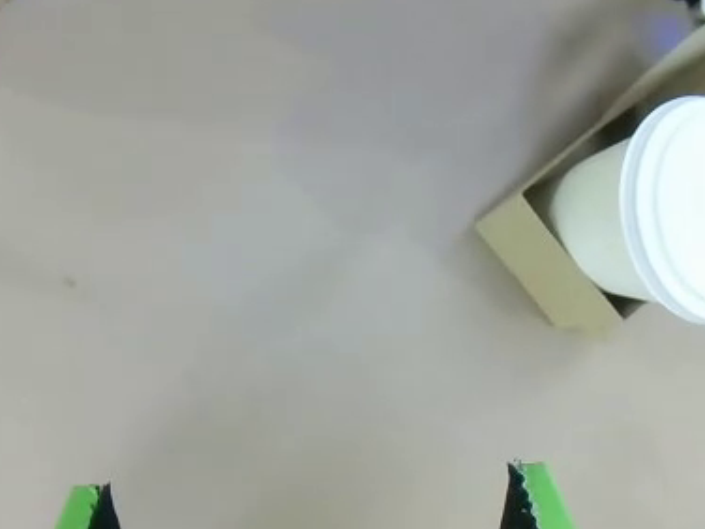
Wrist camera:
Relative to the camera, the carrier at <540, 256> sits at a depth of 35.0 centimeters.
The distance between the lens and point <40, 364> is 37.5 centimeters.
Out of point <23, 17> and point <679, 119>, the one further from the camera is point <23, 17>.
Point <19, 263> sits 38.0 centimeters from the camera.
The direct distance between the carrier at <540, 256> and point <23, 17> works out to 35.6 centimeters.
The actual distance between point <162, 327> and point <40, 364> is close to 8.0 centimeters.
